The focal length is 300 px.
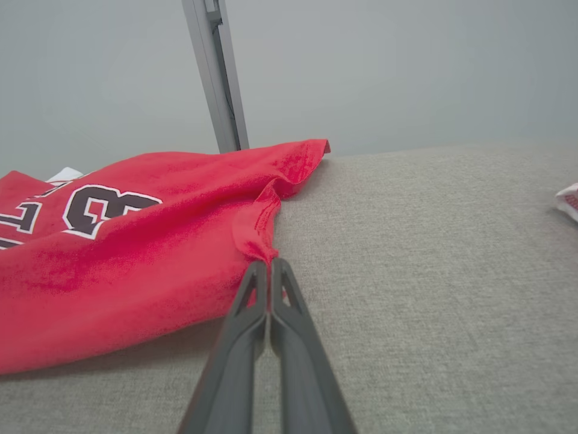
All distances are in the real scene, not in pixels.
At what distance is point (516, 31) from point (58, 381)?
0.726m

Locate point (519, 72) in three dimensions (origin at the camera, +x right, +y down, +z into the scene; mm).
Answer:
(398, -250, 554)

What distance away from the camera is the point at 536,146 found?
297 millimetres

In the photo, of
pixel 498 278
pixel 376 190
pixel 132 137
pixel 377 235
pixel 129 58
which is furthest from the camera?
pixel 132 137

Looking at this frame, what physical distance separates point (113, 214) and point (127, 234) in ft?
0.176

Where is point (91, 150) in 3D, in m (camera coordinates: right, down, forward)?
(-0.421, -0.142, 0.604)

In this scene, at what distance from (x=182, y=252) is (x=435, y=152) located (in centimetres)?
25.9

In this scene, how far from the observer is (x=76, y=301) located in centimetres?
14.7

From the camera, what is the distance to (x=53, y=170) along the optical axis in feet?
2.035

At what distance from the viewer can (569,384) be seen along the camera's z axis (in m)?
0.117

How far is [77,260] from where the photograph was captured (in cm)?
16.2

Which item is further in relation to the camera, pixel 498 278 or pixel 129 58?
pixel 129 58

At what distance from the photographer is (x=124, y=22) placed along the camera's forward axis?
19.20 inches

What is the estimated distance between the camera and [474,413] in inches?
4.26

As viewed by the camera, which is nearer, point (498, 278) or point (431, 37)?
point (498, 278)

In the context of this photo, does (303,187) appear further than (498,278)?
Yes

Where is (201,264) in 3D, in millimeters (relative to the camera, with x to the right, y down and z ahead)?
(-47, 26, 156)

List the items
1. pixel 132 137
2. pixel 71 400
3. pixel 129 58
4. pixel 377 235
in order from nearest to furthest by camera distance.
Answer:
pixel 71 400, pixel 377 235, pixel 129 58, pixel 132 137

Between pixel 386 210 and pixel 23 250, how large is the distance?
0.235 meters

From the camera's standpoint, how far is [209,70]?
54.2 cm

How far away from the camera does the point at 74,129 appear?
0.576 m

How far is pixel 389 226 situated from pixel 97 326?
179mm

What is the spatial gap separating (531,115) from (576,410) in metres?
0.650
